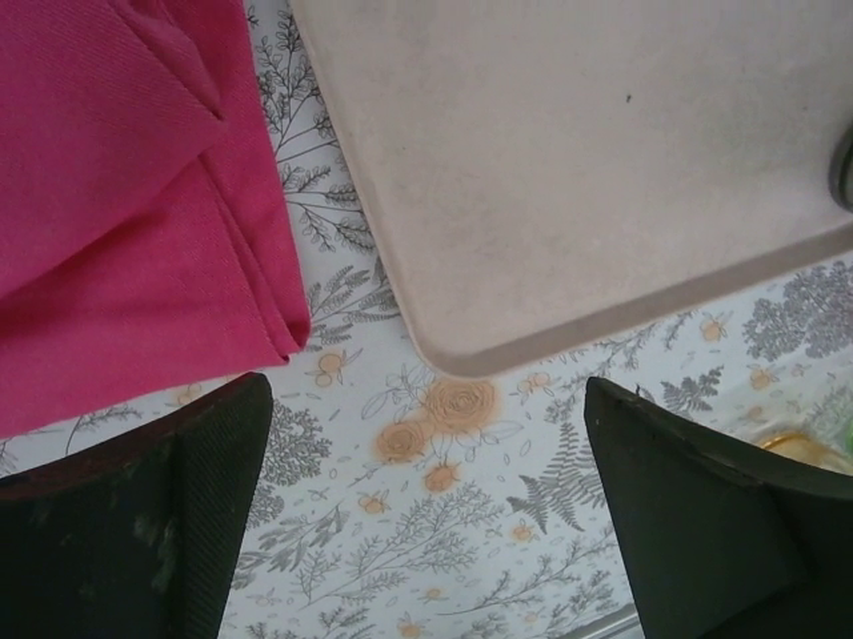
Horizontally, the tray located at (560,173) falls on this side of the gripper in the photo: right
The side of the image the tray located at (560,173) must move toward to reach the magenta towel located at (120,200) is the left.
